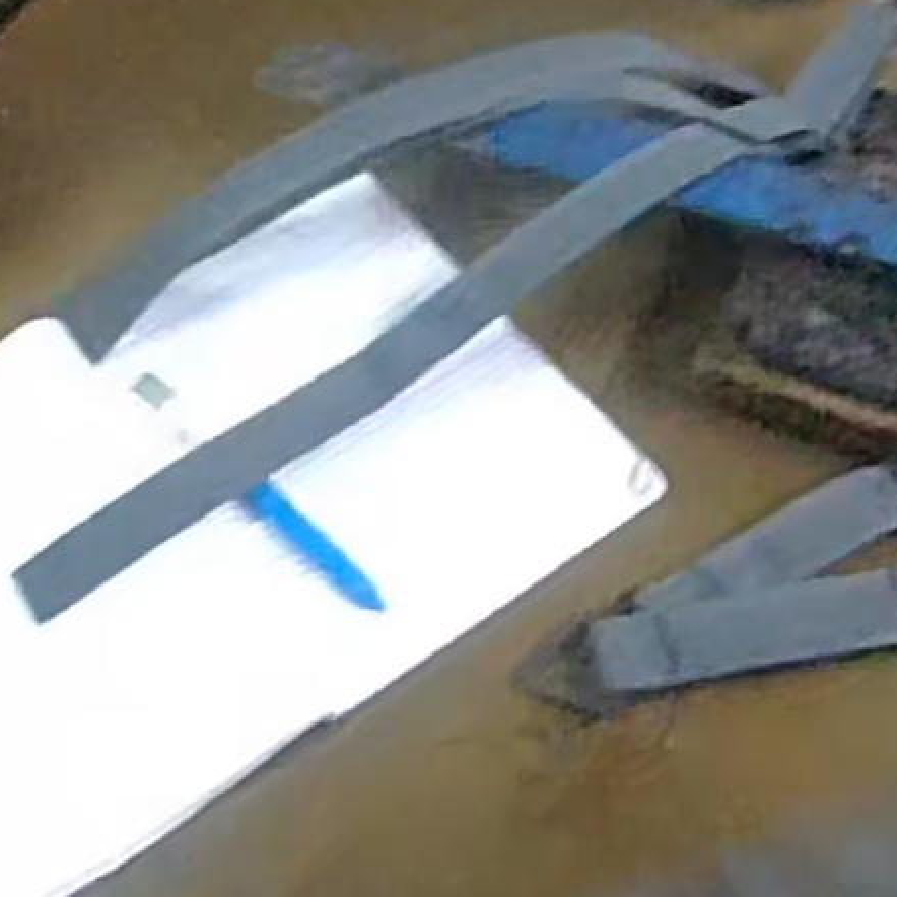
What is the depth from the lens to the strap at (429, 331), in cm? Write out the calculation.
Edge pixels: (21, 568), (896, 23)
Real size across the view ≈ 40.5 cm
Apparent size = √((896 − 21)² + (568 − 23)²) = 1031 px
Focal length ≈ 1480 px
Distance = focal length × real size ÷ apparent size = 1480 × 40.5 ÷ 1031 = 58.1 cm
